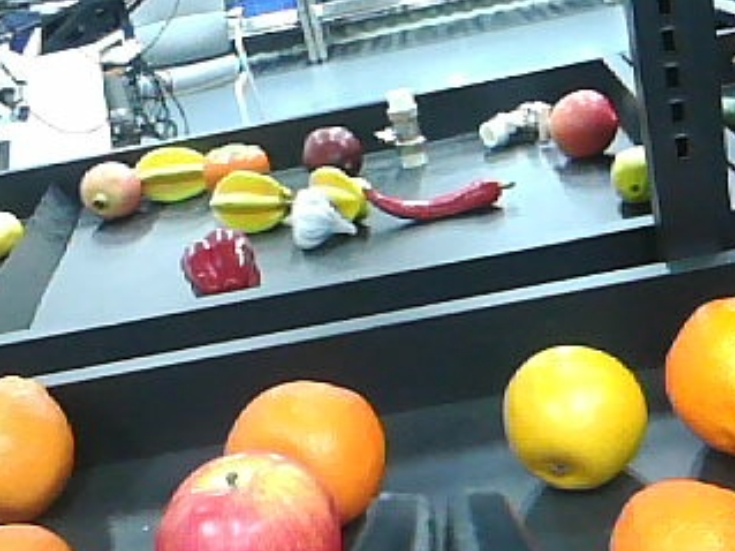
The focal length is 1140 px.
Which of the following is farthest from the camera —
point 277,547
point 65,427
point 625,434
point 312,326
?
point 312,326

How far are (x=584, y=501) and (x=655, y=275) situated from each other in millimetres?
196

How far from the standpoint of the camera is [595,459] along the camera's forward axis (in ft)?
2.095

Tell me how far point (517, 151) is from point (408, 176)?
14.1 cm

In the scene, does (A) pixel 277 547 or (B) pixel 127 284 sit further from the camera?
(B) pixel 127 284

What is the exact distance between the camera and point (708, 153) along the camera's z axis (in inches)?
30.94

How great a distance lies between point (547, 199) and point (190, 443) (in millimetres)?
544

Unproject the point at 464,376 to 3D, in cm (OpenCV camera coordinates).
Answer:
(6.9, 7.3, 81.3)

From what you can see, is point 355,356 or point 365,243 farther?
point 365,243

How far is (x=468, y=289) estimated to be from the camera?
2.950ft

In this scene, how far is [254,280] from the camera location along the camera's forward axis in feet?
3.613

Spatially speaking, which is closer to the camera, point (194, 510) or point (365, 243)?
point (194, 510)

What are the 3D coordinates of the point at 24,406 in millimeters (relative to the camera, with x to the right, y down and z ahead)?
(-228, 88, 774)

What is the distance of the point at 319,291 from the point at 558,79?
0.725 m

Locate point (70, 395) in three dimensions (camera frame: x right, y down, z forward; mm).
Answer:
(-212, 86, 828)

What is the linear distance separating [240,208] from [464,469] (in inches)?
26.05

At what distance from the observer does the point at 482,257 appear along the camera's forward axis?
89.6 cm

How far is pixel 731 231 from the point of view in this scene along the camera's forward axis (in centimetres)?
80.9

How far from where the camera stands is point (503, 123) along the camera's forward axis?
1.453 metres

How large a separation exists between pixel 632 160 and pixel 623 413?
0.545 meters

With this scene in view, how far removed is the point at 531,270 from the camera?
0.892 metres

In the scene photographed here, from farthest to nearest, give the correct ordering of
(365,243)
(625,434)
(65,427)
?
(365,243)
(65,427)
(625,434)

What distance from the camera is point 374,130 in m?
1.564
